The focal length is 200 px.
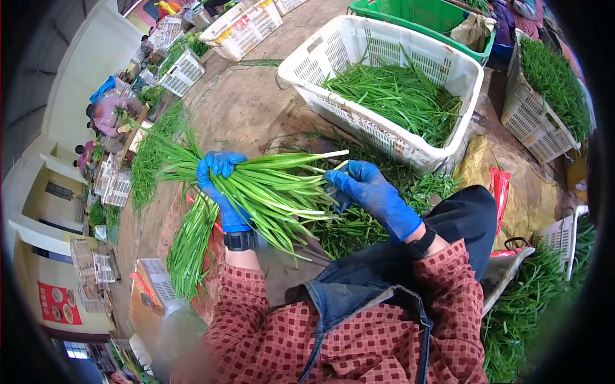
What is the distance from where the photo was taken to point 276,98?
1.099m

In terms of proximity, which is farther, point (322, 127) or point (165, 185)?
point (165, 185)

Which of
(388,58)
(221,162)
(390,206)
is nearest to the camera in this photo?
(390,206)

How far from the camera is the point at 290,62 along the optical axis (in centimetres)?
66.9

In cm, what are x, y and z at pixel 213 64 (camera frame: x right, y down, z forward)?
(-89.0, -116.6, 156.3)

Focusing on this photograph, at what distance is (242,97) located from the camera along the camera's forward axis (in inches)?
47.06

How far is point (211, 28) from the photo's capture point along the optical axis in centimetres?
127.3

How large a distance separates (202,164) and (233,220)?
11.1 cm

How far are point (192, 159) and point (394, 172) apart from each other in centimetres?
64.3

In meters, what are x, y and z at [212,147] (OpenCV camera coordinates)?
(-0.575, -0.214, 1.151)

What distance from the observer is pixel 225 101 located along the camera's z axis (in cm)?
126.3

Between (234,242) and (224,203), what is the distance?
7.2cm

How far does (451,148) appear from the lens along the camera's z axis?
1.244 ft

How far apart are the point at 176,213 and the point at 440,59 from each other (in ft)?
3.958

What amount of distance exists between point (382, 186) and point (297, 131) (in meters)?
0.762

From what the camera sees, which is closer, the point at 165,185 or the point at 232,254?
the point at 232,254

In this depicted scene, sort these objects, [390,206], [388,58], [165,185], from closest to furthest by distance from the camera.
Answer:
[390,206] < [388,58] < [165,185]

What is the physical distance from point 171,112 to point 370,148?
71.20 inches

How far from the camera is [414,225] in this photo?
246 mm

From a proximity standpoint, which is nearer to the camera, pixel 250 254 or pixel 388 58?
pixel 250 254

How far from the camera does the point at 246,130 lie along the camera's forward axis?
1101 mm

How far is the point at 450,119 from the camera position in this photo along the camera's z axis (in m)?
0.550

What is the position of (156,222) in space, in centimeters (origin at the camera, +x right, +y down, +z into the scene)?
(-123.0, 35.1, 128.8)
